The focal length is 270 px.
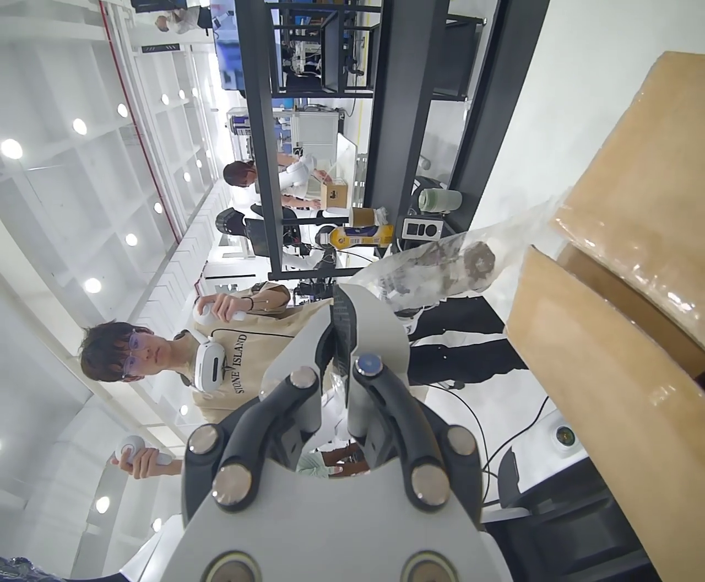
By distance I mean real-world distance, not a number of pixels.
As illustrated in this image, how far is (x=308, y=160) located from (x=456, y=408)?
64.95 inches

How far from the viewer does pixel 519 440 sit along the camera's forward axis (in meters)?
0.826

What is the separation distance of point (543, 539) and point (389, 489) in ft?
3.274

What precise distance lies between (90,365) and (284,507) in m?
0.994

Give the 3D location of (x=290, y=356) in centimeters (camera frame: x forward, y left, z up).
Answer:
(10.0, 2.0, -2.3)

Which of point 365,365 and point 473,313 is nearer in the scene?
point 365,365

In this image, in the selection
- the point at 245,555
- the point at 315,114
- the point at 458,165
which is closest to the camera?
the point at 245,555

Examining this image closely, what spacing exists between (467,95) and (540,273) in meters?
1.568

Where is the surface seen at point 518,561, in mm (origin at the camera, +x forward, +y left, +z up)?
(671, -467, -709)

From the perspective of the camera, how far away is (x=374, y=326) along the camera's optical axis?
0.339 ft

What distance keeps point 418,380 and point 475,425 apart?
762mm

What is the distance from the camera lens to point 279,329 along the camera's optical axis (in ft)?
2.797

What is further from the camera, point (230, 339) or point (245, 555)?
point (230, 339)

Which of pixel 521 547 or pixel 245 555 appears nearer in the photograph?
pixel 245 555

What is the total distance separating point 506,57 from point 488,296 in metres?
0.706

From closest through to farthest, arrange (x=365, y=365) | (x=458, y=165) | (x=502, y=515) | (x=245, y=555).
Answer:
1. (x=245, y=555)
2. (x=365, y=365)
3. (x=502, y=515)
4. (x=458, y=165)

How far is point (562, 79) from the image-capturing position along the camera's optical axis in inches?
13.20

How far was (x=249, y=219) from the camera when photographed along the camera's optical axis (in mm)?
1429

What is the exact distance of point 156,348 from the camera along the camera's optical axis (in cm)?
82.5

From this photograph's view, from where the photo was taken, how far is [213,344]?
81.9 cm

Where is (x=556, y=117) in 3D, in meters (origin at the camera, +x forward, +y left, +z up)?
(0.354, -0.305, 0.260)

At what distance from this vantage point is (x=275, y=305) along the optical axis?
0.836 m

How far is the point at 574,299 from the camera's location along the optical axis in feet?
0.592
